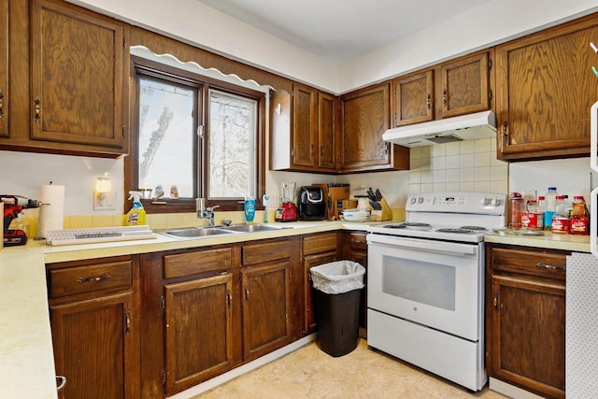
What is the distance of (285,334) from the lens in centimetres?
227

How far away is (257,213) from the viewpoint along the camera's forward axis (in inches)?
109

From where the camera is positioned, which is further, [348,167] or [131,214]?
[348,167]

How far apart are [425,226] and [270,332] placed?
134 centimetres

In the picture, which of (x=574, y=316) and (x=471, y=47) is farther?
(x=471, y=47)

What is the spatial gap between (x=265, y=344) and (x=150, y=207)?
1.20 meters

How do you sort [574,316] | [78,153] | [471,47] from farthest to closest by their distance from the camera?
[471,47] → [78,153] → [574,316]

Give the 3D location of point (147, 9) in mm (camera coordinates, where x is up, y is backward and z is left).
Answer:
(1092, -1883, 874)

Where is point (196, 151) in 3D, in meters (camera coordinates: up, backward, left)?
(0.37, -2.52, 0.79)

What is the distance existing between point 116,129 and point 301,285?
61.0 inches

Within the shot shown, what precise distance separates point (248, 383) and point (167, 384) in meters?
0.49

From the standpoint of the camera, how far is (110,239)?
1.64 metres

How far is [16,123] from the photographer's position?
1.55 m

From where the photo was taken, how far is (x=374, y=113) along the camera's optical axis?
9.30ft

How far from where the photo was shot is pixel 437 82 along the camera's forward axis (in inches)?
95.2

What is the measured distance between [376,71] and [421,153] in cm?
80

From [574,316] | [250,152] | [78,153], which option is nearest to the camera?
[574,316]

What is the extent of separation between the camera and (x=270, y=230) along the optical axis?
2.21 metres

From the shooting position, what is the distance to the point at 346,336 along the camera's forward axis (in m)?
2.32

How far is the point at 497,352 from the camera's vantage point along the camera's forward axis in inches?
73.1

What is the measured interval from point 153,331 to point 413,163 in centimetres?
232

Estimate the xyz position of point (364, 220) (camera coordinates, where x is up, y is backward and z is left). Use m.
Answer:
(-0.19, -2.82, -0.57)

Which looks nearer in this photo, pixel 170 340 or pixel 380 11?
pixel 170 340
